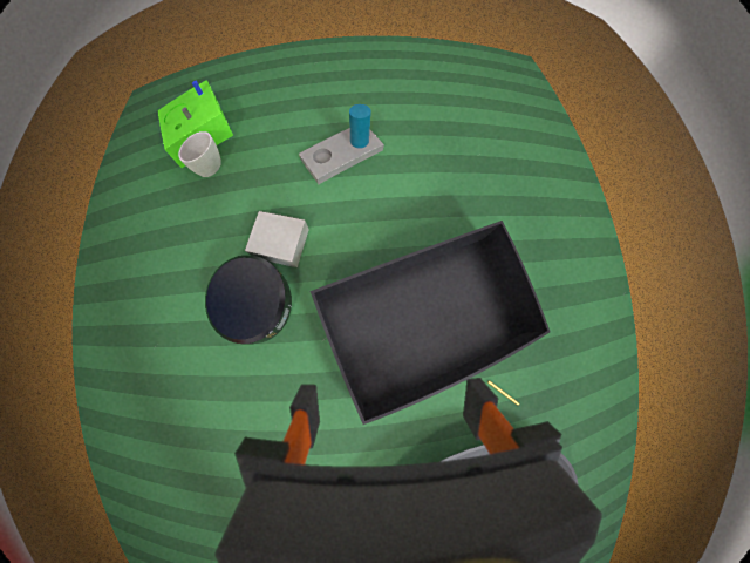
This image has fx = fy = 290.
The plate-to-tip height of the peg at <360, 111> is 5.2 centimetres.
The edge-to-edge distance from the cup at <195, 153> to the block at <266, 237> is 10.3 centimetres.
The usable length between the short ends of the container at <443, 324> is 18.8 centimetres.
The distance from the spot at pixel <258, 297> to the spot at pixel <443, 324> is 18.1 centimetres.
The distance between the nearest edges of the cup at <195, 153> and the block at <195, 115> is 0.6 centimetres.
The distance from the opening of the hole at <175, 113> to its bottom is 0.3 centimetres.
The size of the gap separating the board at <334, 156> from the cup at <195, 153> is 10.4 centimetres.
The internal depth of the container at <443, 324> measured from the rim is 4.7 centimetres.
